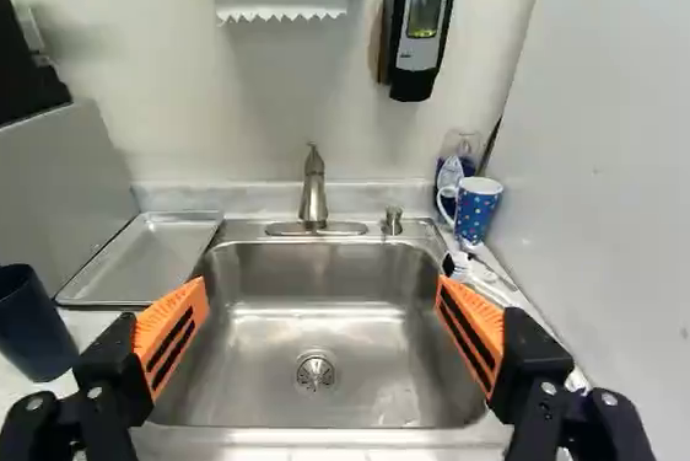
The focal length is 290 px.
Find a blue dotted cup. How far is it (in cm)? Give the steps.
Position in the image: (478, 193)
Endpoints: (454, 232), (477, 177)
Size in the image = sqrt((477 - 454)**2 + (232 - 177)**2) = 60 px
Real size ~ 12.7 cm
Depth = focal length * real size / size in the image = 290 * 12.7 / 60 = 61.4 cm
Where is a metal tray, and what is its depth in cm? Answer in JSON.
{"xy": [154, 255], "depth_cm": 64.1}
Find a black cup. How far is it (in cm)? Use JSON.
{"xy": [4, 303], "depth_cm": 33.3}
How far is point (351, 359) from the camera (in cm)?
63.3
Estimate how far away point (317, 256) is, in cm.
68.6
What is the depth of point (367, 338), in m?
0.666
